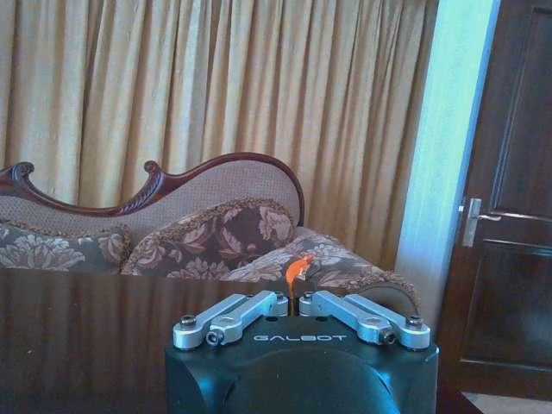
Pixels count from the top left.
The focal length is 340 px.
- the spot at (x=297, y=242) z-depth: 155 cm
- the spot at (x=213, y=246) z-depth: 148 cm
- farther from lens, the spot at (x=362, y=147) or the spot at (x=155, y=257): the spot at (x=362, y=147)
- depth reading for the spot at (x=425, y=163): 201 cm
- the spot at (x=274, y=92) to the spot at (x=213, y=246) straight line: 131 cm
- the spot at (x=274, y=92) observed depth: 232 cm
